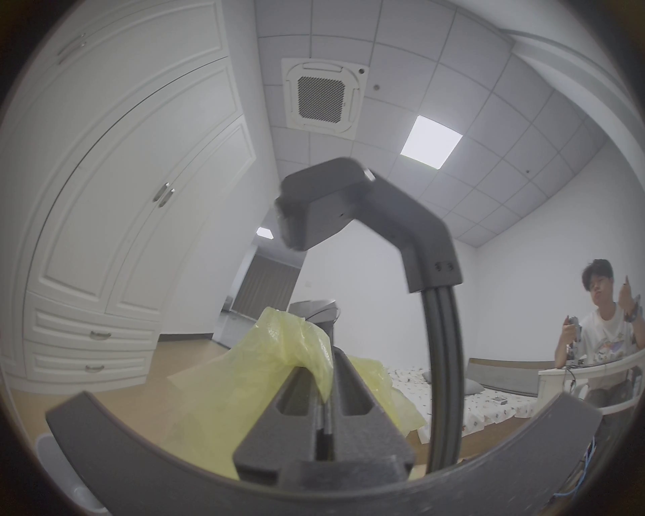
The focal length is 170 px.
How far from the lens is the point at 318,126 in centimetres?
184.3

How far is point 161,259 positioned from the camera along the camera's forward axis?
70.1 cm

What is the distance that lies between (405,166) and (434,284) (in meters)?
2.433

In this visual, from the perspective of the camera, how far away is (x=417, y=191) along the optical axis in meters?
2.300

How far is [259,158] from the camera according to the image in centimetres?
210.4

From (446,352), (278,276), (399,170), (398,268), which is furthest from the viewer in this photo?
(278,276)

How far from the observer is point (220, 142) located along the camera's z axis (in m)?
0.818

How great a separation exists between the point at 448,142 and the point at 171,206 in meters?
2.537

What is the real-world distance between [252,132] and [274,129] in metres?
0.492

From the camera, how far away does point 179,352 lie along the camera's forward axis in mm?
1286

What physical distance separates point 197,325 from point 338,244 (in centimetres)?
230.0

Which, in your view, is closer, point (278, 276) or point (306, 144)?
point (306, 144)

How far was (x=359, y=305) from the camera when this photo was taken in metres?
2.401

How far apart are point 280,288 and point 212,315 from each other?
3.870m

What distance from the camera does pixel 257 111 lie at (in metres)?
1.628

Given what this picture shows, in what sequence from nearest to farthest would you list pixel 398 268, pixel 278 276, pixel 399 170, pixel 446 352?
1. pixel 446 352
2. pixel 399 170
3. pixel 398 268
4. pixel 278 276

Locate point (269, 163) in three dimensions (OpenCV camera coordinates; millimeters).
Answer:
(-815, -1468, 2424)

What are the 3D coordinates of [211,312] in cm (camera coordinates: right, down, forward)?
(-153.6, 75.0, 209.7)

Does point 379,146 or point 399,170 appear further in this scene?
point 399,170

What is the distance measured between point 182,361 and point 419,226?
1.933 m

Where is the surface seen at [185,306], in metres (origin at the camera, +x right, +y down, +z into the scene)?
(-1.509, 0.534, 1.585)

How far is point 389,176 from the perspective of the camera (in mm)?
2228

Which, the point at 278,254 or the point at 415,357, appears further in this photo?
the point at 278,254
